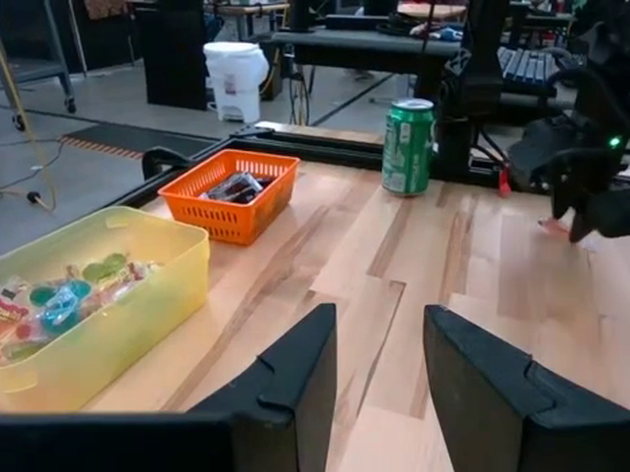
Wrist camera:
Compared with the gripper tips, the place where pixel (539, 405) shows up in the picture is lower.
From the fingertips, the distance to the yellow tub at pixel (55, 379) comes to 26.0 cm.
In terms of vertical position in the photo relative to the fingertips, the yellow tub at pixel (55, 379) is further down.
